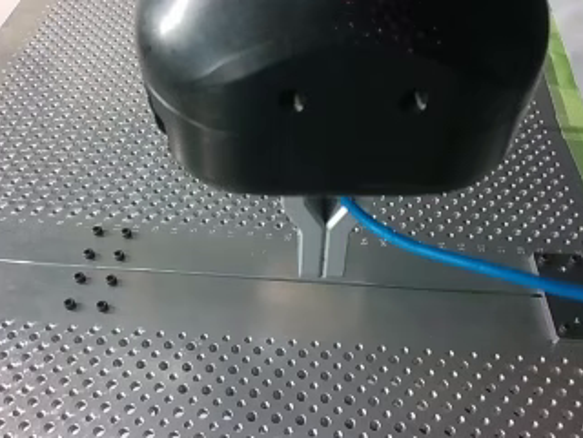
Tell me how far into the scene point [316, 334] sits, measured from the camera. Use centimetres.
approximately 50.0 centimetres
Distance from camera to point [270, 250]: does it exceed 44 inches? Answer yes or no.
no
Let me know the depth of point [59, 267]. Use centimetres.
approximately 54.0 centimetres
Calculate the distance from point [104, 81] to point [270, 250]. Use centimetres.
approximately 36.8 centimetres
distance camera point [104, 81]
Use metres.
approximately 0.750 metres
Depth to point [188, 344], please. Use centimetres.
approximately 48.9 centimetres
